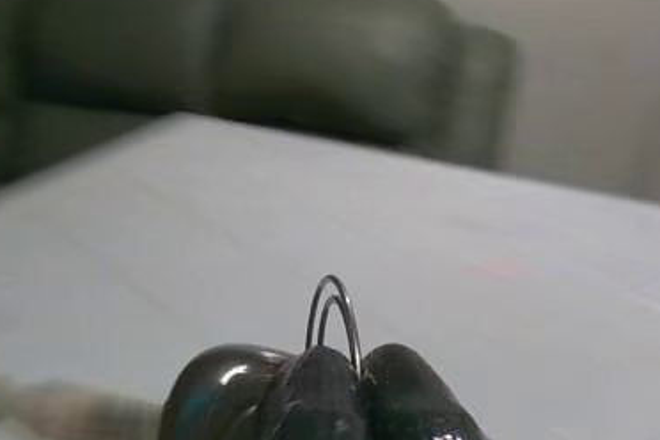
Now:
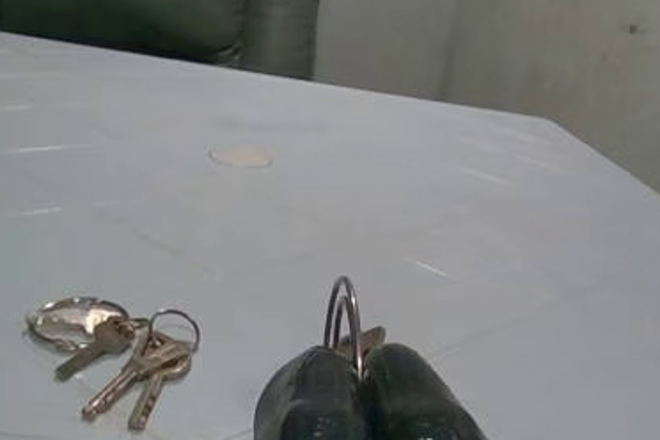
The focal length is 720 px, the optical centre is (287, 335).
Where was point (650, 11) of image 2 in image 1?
out of view
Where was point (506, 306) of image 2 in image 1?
out of view
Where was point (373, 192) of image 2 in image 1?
[629, 310]
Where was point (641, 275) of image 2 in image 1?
out of view
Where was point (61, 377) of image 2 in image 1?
out of view
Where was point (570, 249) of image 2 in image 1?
out of view
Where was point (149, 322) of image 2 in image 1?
out of view
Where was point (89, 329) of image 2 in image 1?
out of view
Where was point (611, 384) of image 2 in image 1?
out of view
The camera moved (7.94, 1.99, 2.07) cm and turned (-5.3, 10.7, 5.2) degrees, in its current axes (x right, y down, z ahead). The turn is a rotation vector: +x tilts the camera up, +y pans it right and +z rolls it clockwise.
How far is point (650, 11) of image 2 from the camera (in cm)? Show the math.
In image 1: out of view, so can't triangulate
Depth ≈ 91.2 cm
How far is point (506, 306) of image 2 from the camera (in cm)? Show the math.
In image 1: out of view, so can't triangulate
Depth ≈ 38.9 cm
